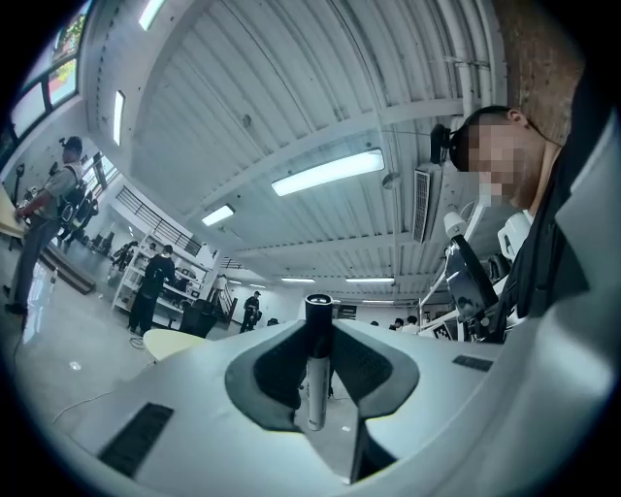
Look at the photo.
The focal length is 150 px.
> For this image, determine the depth of point (430,185). (in centimetres) Answer in a sentence.
The distance from the camera to point (430,185) is 126 cm.
> i need the depth for point (321,136)
(in centimetres) Answer in a sentence.
Along the camera's viewing axis, point (321,136) is 122 cm out.
> Using depth, how far is point (430,185) from point (232,156)? (in centimetres) Answer in a sentence.
Going straight from point (430,185) to point (232,156) covers 248 cm.
